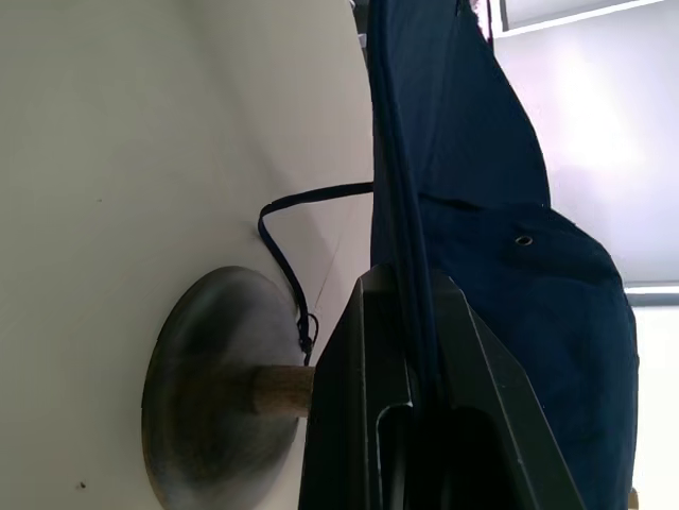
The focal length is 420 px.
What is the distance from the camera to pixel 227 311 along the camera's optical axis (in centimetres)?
21.3

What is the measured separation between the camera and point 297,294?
30.3cm

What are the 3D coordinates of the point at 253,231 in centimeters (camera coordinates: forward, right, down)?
(25.8, -5.0, -1.4)

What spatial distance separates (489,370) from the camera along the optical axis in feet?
0.199

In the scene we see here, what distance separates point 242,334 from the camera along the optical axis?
8.67 inches

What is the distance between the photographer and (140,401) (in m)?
0.163

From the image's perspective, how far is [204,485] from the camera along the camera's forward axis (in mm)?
183

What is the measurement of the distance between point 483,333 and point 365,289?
0.021 meters

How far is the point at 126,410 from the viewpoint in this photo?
6.17 inches

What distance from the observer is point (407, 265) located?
66 millimetres

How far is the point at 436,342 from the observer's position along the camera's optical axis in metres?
0.063

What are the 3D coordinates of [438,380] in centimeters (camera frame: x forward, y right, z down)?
(6.1, 1.5, 1.8)

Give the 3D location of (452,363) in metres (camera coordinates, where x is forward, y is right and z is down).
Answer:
(0.061, 0.017, 0.016)

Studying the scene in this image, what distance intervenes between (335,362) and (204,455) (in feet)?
0.505
